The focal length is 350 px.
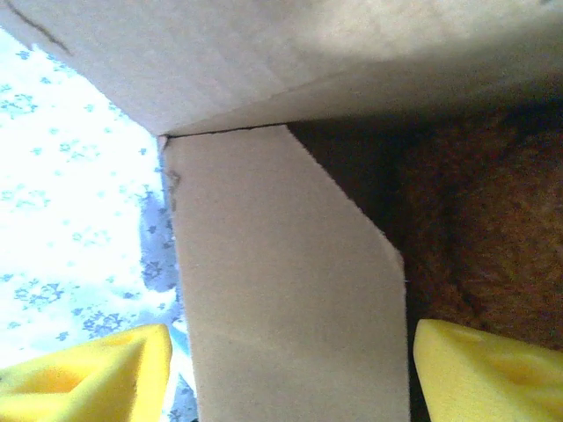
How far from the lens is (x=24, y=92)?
417mm

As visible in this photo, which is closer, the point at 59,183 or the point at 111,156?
the point at 59,183

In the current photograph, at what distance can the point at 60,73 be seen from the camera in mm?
442

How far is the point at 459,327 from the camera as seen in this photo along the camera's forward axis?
82mm

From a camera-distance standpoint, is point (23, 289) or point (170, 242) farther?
point (170, 242)

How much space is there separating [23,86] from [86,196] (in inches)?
5.86

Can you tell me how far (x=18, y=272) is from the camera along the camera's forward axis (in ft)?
1.333

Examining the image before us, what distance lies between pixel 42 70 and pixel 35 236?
208 millimetres

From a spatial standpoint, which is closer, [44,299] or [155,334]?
[155,334]

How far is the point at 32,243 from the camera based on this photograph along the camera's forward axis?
41.7cm

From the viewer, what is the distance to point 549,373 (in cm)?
6.4

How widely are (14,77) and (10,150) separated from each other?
89mm

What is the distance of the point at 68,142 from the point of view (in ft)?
1.463

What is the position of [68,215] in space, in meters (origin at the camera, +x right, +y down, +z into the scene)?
(-0.282, 0.006, 0.444)

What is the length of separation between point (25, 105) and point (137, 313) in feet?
1.007

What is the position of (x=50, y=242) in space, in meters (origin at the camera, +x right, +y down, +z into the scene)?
(-0.295, 0.039, 0.429)

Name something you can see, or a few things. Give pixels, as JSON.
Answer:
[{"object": "plush", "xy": [493, 220]}]

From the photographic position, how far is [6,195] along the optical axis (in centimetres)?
40.2
